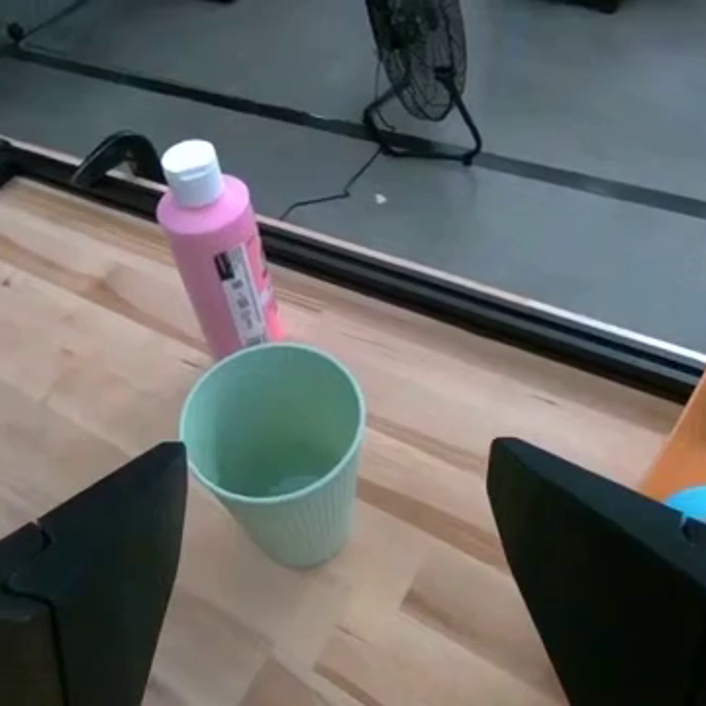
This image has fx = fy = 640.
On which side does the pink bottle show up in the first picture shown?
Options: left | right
left
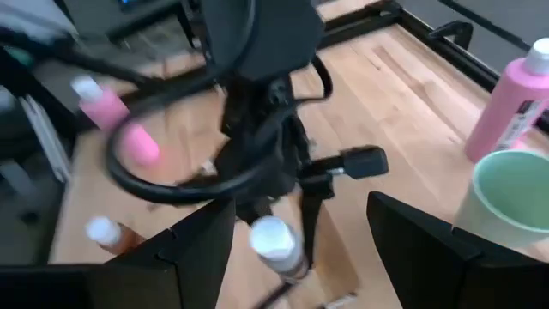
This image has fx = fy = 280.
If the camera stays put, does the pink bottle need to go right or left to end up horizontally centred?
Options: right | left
left
